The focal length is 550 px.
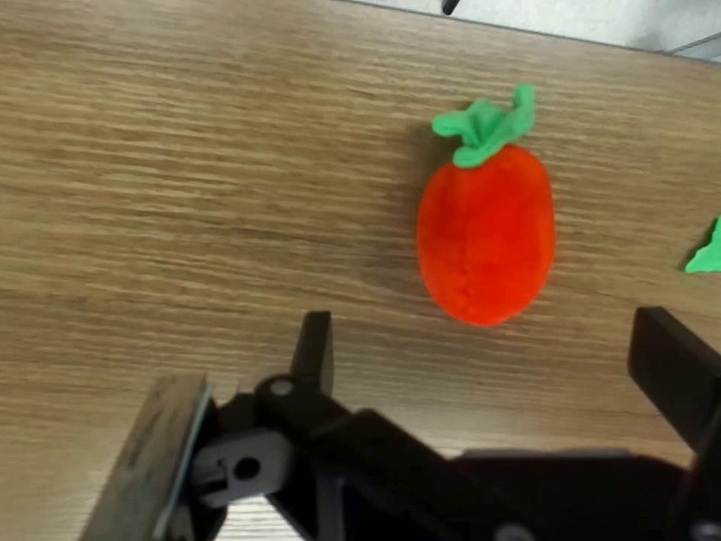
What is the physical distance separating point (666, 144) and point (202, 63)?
0.169 metres

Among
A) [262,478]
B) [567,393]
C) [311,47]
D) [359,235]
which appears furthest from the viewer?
[567,393]

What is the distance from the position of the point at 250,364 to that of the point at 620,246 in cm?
15.4

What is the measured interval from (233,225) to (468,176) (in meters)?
0.086

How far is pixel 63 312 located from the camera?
8.23 inches

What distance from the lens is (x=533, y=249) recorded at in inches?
7.34

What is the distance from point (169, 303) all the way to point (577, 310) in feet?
0.527

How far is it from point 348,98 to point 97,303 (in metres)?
0.118

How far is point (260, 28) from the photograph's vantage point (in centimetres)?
18.2

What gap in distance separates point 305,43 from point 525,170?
0.086 metres

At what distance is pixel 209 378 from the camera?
0.222 metres

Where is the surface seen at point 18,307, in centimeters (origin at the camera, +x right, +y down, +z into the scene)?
(-12.5, 1.4, 20.8)

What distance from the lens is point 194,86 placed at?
0.186 metres

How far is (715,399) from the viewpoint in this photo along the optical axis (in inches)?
4.78

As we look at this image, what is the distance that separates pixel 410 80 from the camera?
18.9 centimetres

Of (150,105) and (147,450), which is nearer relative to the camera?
(147,450)

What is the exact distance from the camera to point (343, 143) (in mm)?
195

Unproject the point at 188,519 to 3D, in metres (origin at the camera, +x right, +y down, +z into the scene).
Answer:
(-0.027, 0.039, 0.087)

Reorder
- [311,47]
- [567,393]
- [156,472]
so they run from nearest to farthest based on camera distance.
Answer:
[156,472] → [311,47] → [567,393]

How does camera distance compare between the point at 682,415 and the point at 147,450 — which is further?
the point at 682,415

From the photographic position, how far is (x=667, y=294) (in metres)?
0.222

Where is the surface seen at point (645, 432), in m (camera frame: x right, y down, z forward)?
(0.129, 0.073, 0.243)

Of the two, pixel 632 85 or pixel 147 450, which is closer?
pixel 147 450
